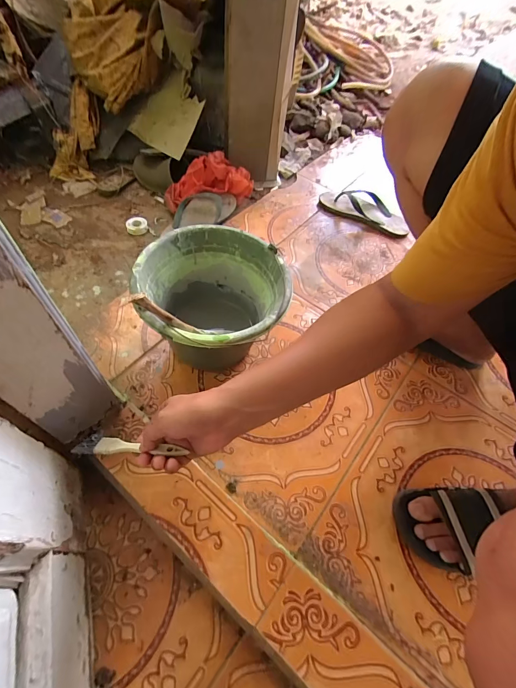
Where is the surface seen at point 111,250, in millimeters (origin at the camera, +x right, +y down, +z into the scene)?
(-351, -225, 781)

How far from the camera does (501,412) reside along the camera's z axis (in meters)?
0.629

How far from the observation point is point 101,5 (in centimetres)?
85.4

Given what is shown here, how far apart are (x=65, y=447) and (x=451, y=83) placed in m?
0.664

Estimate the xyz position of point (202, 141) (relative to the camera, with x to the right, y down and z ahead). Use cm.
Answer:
(-16.7, -60.6, 97.5)

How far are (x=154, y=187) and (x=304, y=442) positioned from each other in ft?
2.573

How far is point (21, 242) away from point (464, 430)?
3.322ft

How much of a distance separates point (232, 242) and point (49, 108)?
2.476 ft

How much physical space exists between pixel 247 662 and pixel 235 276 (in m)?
0.570

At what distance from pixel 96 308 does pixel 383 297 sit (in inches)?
22.27

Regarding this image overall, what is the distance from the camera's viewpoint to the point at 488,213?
259mm

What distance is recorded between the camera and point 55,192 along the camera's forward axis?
0.882 meters

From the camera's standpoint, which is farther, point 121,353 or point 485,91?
point 121,353

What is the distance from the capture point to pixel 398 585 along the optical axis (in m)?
0.473

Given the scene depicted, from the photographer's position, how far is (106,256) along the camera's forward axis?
2.515ft

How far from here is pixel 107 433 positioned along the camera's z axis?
0.506 metres

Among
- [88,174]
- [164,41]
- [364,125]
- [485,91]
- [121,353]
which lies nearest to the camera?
[485,91]

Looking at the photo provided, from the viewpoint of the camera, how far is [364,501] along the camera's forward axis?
20.66 inches

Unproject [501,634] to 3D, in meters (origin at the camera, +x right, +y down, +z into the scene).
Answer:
(0.137, 0.164, 0.201)

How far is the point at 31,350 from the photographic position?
325 mm

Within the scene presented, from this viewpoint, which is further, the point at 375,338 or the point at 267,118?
the point at 267,118

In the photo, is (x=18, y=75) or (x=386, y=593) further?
(x=18, y=75)

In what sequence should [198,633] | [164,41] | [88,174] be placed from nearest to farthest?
[198,633], [164,41], [88,174]
